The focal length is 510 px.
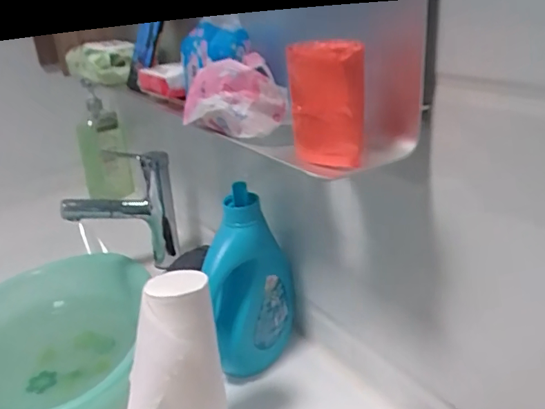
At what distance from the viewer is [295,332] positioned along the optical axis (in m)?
0.694

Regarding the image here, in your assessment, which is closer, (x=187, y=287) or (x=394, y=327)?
(x=187, y=287)

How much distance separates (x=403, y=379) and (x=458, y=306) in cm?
10.7

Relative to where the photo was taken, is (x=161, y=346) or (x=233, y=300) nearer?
(x=161, y=346)

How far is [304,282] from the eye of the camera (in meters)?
0.659

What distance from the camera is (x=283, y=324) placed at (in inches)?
25.79

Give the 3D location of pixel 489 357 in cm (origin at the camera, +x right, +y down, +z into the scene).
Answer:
(22.4, 15.8, 52.7)

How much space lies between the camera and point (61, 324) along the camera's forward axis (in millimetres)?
890

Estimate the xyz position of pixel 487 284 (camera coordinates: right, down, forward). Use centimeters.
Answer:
(20.3, 7.6, 48.3)

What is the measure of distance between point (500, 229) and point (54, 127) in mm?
959

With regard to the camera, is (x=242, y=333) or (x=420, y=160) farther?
(x=242, y=333)

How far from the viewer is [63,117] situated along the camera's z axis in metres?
1.084

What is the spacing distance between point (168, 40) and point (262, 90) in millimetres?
293

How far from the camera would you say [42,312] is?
907 millimetres

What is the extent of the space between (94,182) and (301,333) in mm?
645

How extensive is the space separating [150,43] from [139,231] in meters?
0.465

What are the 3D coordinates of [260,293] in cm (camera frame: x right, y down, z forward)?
(-1.4, 10.5, 60.2)

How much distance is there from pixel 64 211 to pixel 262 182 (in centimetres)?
29.1

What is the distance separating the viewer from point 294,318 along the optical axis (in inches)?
27.21

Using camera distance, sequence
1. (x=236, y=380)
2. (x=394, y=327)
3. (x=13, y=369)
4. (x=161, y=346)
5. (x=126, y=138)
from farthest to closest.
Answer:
(x=126, y=138) > (x=13, y=369) > (x=236, y=380) > (x=394, y=327) > (x=161, y=346)

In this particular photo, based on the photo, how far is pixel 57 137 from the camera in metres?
1.102

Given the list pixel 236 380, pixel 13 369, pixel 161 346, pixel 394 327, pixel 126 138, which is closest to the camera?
pixel 161 346

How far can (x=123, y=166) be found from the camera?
112.3cm
